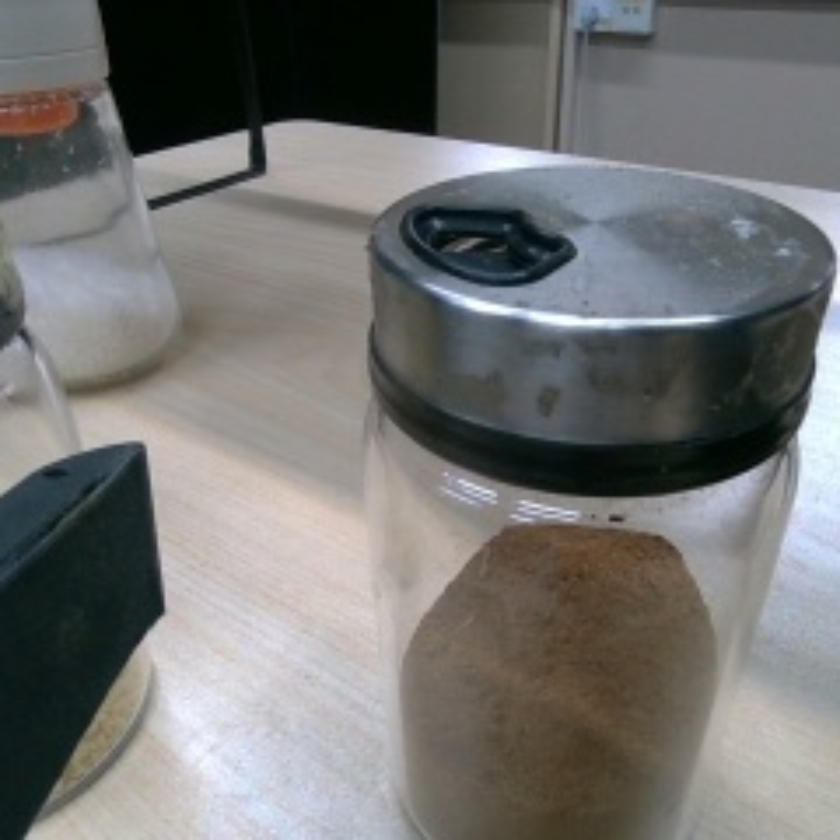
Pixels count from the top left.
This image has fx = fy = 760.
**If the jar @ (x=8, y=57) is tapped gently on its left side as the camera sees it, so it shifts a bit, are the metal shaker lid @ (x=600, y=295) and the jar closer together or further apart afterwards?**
closer together

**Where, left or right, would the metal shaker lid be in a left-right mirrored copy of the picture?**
left

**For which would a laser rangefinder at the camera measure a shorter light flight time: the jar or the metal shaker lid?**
the metal shaker lid

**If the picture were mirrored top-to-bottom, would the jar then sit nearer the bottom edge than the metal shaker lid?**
yes

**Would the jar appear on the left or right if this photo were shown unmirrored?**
left

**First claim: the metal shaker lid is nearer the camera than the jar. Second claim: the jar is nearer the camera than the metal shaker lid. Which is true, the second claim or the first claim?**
the first claim

